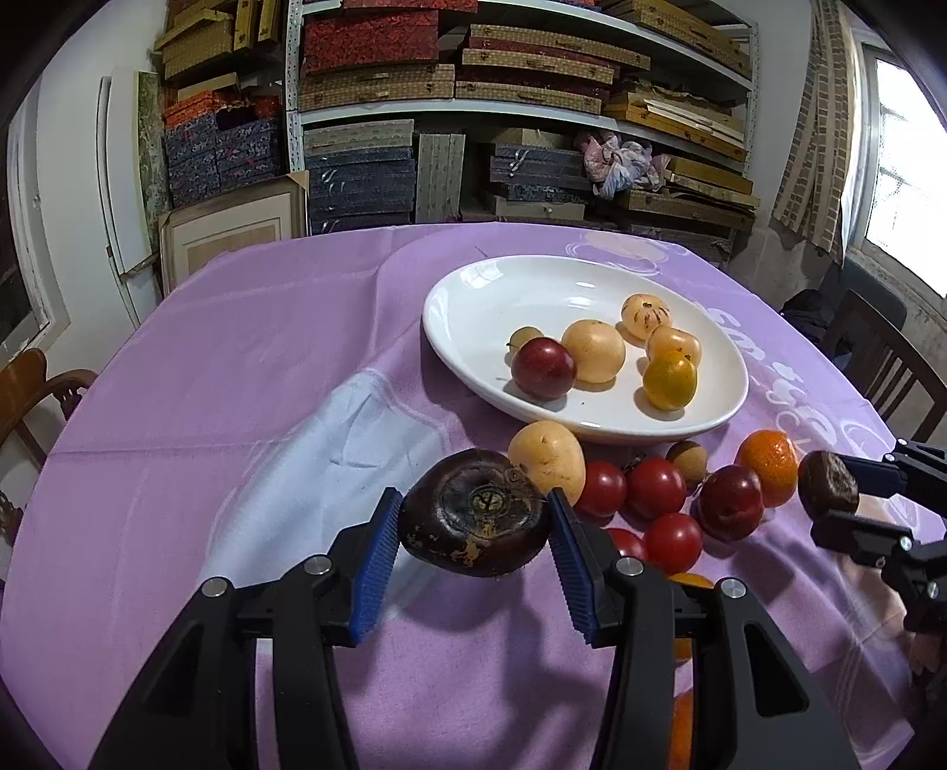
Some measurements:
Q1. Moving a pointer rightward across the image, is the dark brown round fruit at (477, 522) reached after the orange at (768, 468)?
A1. No

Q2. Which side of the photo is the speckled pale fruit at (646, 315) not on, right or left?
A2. Left

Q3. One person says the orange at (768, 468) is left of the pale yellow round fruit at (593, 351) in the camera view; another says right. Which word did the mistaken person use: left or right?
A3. Left

